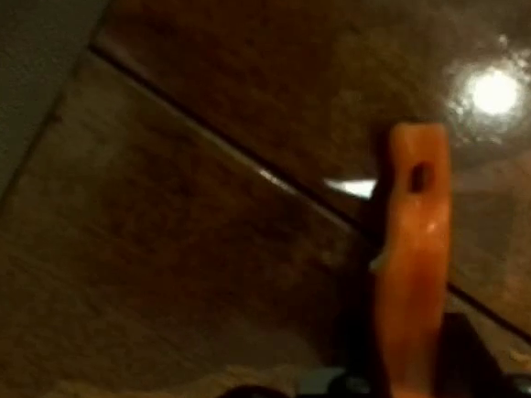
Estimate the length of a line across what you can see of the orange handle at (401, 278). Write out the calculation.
Actual span ≈ 1.7 cm
Edges: (374, 276), (447, 283)
Span in pixels = √((447 − 374)² + (283 − 276)²) = 73 px
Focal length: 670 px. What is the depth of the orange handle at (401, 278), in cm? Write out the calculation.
Distance from the camera = focal length × actual span ÷ span in pixels = 670 × 1.7 ÷ 73 = 15.6 cm
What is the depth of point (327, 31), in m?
0.142
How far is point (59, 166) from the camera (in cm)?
14.3
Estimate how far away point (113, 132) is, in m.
0.142
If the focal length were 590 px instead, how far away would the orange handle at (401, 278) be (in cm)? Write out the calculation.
Distance from the camera = focal length × actual span ÷ span in pixels = 590 × 1.7 ÷ 73 = 13.7 cm
